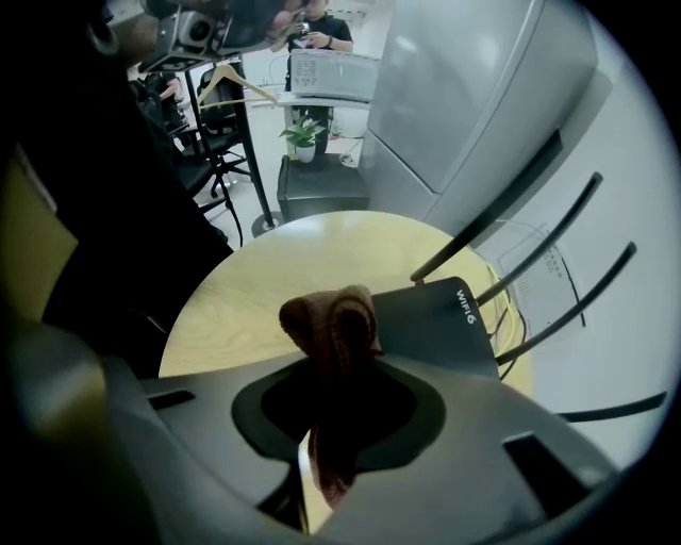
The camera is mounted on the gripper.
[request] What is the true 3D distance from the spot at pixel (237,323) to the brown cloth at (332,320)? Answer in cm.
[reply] roughly 14.5 cm
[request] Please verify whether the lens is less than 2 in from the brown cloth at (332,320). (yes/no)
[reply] no
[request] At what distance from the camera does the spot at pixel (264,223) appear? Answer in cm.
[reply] roughly 111.8 cm
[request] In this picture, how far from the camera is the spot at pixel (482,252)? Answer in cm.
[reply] roughly 52.1 cm
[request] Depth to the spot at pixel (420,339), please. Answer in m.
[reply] roughly 0.137 m
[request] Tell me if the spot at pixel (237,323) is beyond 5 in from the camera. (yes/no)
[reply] yes
